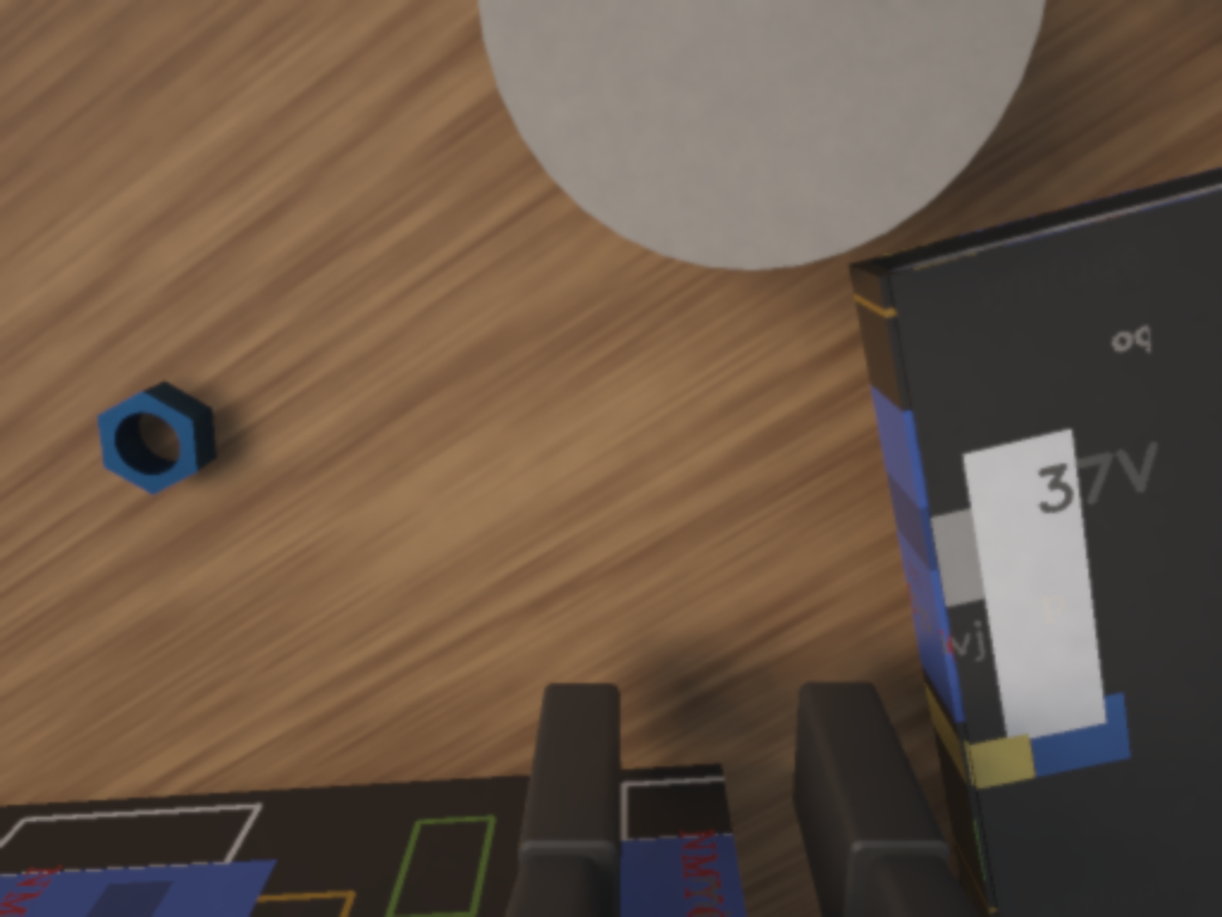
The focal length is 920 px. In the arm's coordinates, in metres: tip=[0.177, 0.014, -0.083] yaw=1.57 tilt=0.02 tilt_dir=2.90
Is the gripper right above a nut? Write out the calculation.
Nut: at (134, 450)
Spot straight below the gripper: (699, 684)
Error right in the image ≈ -0.080 m
Error up in the image ≈ 0.040 m
Image right, in the arm's axes = (cos(yaw), sin(yaw)) = (cos(1.57), sin(1.57)) = (0.001, 1.000)
Image up, in the arm's axes = (-sin(yaw), cos(yaw)) = (-1.000, 0.001)
Move = error right · image right + error up · image up = -0.080 · (0.001, 1.000) + 0.040 · (-1.000, 0.001) = (-0.040, -0.080) m
Target = tip + move = (0.177, 0.014) + (-0.040, -0.080) = (0.137, -0.066) m
Length of the move = √((-0.040)² + (-0.080)²) = 0.089 m
Lined up (within 0.02 m)? 0.089 ≥ 0.02, so no
